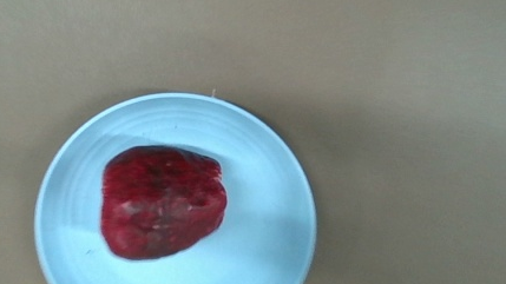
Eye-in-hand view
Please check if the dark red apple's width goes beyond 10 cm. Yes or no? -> No
